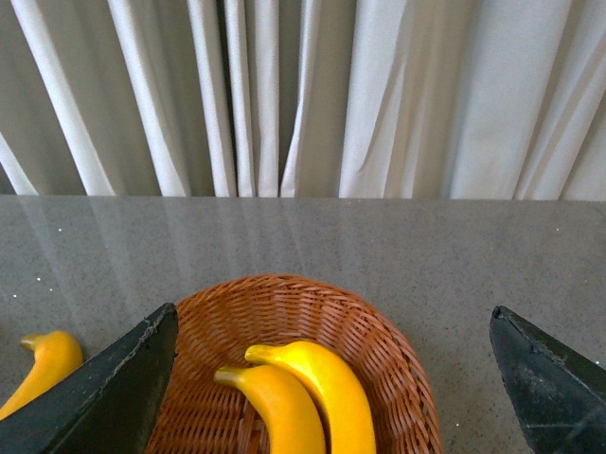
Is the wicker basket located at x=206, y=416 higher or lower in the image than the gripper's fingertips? lower
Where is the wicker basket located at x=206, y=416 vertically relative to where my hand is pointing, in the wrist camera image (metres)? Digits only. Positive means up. -0.21
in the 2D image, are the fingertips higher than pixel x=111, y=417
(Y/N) Y
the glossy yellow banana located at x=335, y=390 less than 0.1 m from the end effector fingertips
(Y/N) N
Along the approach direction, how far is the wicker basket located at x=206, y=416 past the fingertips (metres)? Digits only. 0.11
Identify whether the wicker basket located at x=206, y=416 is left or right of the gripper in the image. left
